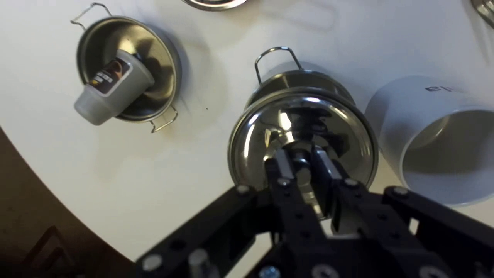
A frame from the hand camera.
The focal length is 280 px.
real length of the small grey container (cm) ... 7.3
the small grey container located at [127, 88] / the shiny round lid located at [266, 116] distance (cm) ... 15.4
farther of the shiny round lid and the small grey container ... small grey container
